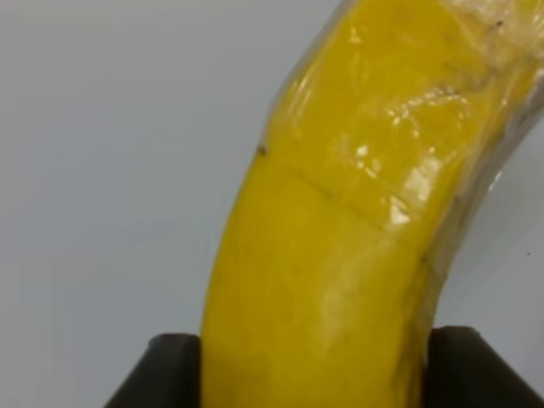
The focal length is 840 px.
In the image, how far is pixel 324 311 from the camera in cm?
9.1

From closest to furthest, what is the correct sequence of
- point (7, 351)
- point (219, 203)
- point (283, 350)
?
1. point (283, 350)
2. point (219, 203)
3. point (7, 351)

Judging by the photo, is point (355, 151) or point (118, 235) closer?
point (355, 151)

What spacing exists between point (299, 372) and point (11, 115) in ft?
1.034

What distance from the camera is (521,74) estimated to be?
0.093 metres

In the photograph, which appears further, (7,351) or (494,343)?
(7,351)

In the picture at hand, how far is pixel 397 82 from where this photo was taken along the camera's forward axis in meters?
0.094

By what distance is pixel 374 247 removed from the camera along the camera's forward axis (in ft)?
0.302

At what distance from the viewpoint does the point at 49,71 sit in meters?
0.371

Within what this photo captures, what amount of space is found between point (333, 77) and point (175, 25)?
263 mm

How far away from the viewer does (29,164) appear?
0.375 metres

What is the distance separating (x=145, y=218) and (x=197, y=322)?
0.049 m

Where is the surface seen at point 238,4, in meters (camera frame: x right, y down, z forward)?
(-0.014, -0.080, 0.338)

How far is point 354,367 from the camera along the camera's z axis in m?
0.091

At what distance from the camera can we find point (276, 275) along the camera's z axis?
9.4 centimetres

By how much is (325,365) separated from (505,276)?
225 mm

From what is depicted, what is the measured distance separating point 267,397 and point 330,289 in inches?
0.54

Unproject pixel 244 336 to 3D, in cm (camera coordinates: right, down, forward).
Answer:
(-0.3, 1.5, 9.5)

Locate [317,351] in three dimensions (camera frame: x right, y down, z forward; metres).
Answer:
(0.005, 0.016, 0.091)

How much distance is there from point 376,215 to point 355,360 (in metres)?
0.016

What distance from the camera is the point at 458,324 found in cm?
30.9

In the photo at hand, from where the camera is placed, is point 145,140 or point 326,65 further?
point 145,140

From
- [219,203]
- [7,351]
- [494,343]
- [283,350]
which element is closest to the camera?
[283,350]
